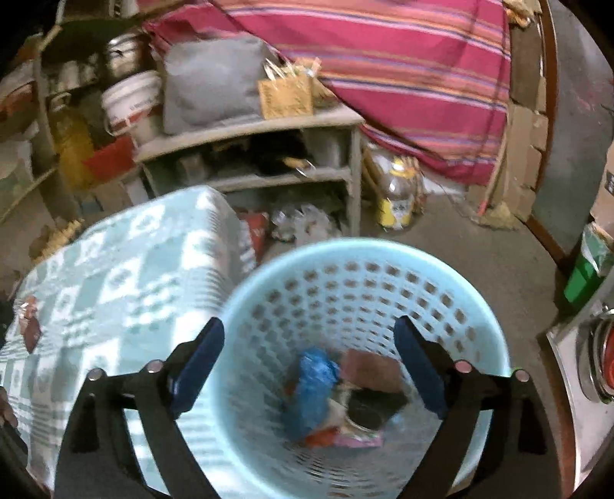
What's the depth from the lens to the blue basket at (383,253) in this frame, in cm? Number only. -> 24.3
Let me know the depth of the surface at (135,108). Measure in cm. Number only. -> 63.7
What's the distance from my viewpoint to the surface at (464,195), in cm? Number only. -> 124.9
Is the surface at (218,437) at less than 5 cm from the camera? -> No
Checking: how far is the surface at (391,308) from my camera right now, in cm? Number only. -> 27.8
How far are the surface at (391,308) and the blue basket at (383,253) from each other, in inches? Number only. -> 3.2
